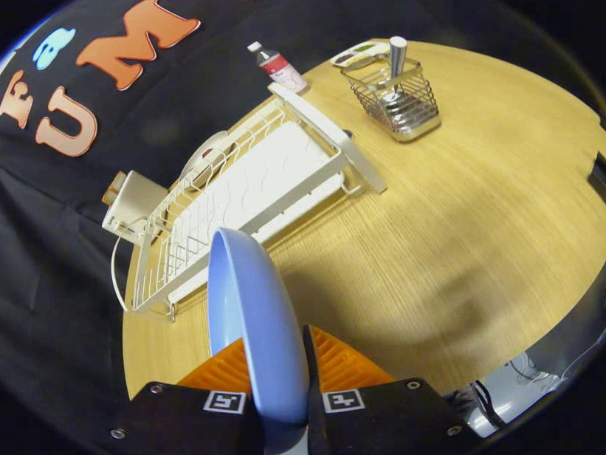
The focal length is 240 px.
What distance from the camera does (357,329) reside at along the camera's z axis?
0.653 feet

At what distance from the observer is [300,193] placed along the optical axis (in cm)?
22.3

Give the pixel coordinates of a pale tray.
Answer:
[362, 52]

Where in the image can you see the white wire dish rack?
[240,191]

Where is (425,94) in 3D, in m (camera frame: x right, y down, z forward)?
(0.143, -0.172, 0.208)

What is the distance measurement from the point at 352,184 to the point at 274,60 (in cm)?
36.7

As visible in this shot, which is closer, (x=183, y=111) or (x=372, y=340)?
(x=372, y=340)

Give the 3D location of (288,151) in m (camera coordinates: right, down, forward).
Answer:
(-0.023, -0.149, 0.393)

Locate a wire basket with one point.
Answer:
(398, 103)

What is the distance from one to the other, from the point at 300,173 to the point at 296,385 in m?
0.317

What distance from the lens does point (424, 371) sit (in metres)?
0.146

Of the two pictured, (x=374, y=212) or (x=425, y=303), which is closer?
(x=425, y=303)

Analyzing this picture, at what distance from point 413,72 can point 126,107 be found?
0.787m

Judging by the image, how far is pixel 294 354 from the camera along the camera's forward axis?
8.5 cm

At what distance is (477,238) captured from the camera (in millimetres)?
180

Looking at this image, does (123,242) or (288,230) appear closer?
(288,230)

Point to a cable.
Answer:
(112, 265)

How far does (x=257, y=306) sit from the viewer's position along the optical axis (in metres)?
0.095

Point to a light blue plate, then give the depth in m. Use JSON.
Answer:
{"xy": [254, 316], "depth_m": 0.091}

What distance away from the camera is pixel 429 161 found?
24.8cm

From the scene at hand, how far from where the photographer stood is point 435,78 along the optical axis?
31.6 cm

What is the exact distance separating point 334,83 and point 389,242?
1.549 feet

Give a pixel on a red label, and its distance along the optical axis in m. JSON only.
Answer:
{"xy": [276, 66], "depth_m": 0.394}
